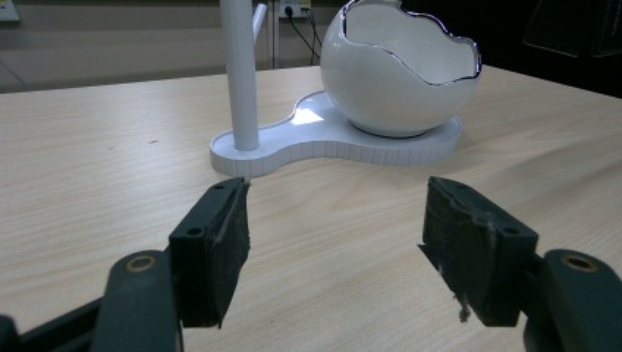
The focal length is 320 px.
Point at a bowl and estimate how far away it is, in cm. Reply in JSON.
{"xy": [401, 69], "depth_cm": 21.9}
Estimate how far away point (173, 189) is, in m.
0.218
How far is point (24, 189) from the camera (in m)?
0.210
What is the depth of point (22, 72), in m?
1.183
